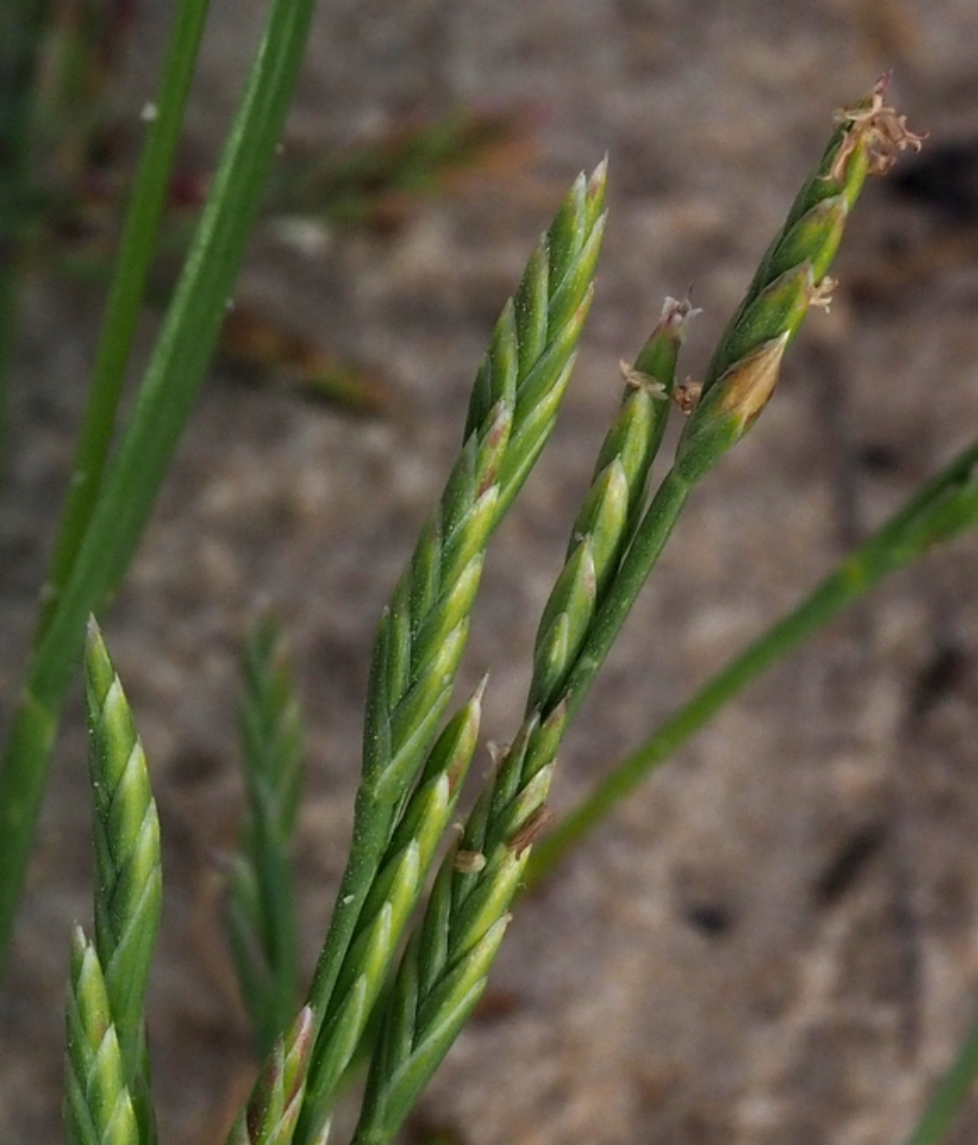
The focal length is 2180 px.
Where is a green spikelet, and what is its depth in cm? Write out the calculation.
Position in the image: (460, 552)
Endpoints: (304, 1142), (602, 165)
Apparent size = √((602 - 304)² + (1142 - 165)²) = 1021 px
Physical size ≈ 2.3 cm
Depth = focal length · physical size / apparent size = 2180 · 2.3 / 1021 = 4.9 cm
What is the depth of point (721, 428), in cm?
4.9
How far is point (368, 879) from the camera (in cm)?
5.0
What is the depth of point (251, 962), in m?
0.071
